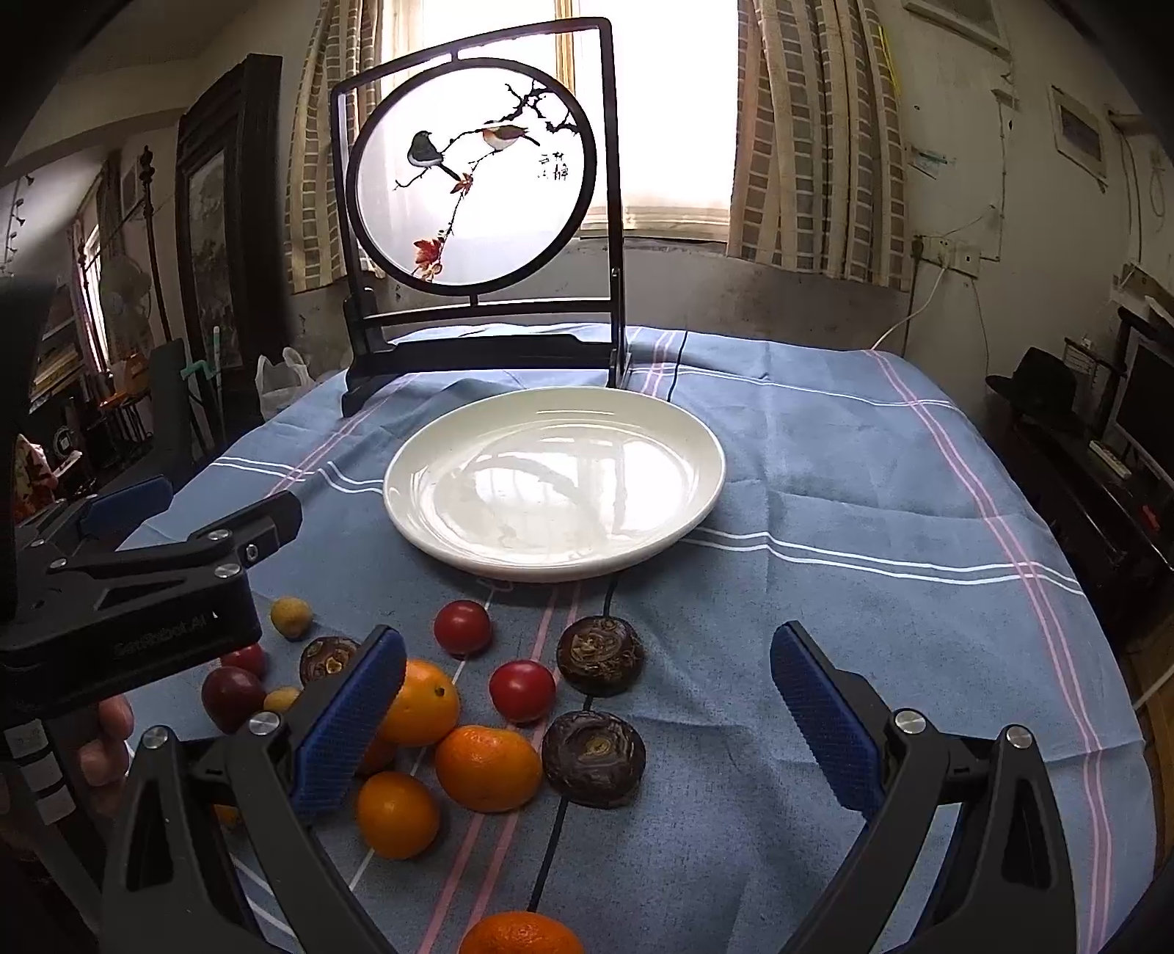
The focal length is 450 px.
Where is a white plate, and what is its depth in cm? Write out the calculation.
Pixel: (544, 485)
Edges: (385, 505), (725, 463)
Apparent size = sqrt((725 - 385)**2 + (505 - 463)**2) = 343 px
Real size ~ 24.2 cm
Distance = focal length * real size / apparent size = 450 * 24.2 / 343 = 31.7 cm
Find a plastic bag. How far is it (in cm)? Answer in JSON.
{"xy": [283, 382], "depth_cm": 109.8}
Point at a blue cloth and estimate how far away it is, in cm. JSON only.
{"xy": [866, 514], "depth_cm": 31.1}
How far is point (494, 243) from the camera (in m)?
0.441
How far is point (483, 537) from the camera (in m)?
0.300
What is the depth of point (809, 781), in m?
0.155
